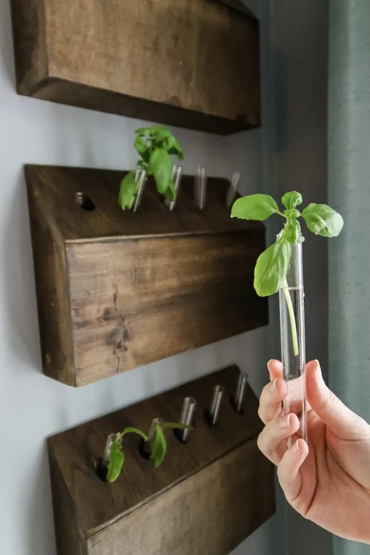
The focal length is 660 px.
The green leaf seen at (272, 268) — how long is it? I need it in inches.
1.9
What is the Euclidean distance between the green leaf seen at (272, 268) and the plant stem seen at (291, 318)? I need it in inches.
2.1
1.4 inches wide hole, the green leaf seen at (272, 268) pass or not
yes
